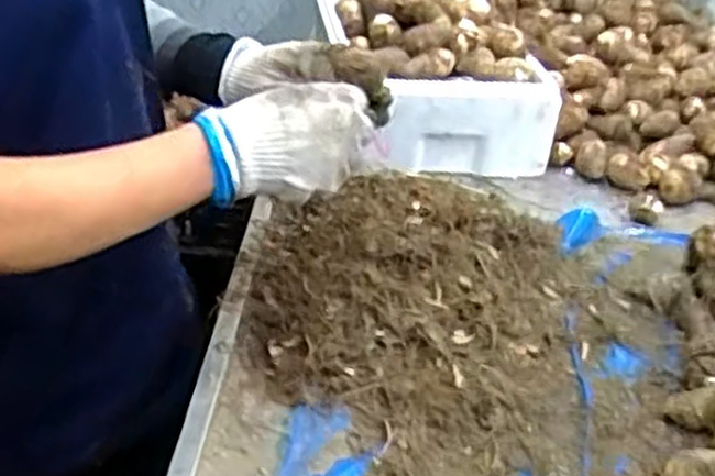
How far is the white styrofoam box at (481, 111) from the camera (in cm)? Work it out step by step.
Endpoints: (381, 131), (556, 131)
True size ≈ 23.2 cm
Size in pixels = 556 - 381 = 175 px
Focal length ≈ 850 px
Depth = focal length × true size / size in pixels = 850 × 23.2 / 175 = 112.7 cm
